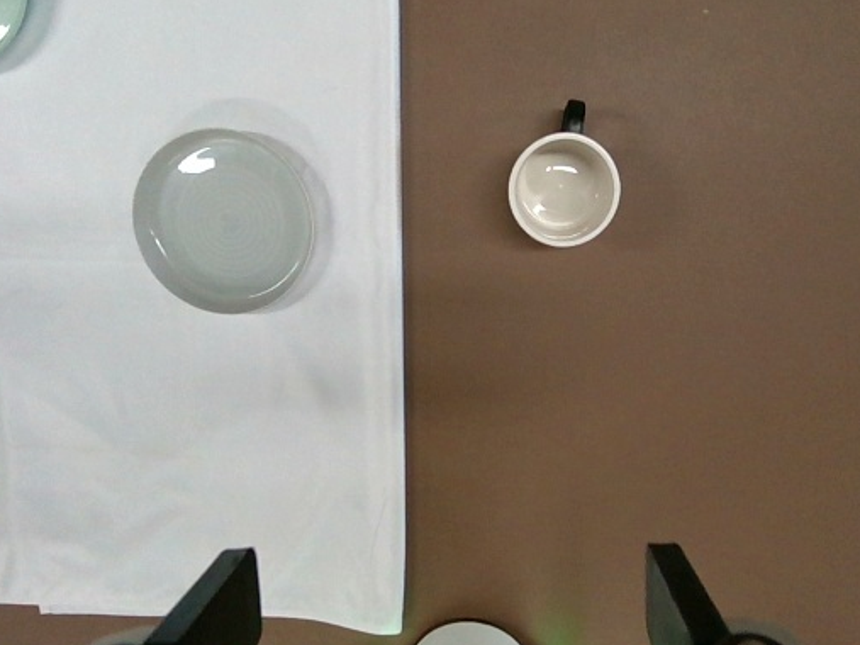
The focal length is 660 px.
### How wide does the plate near 223,206 measure?
Approximately 18.1cm.

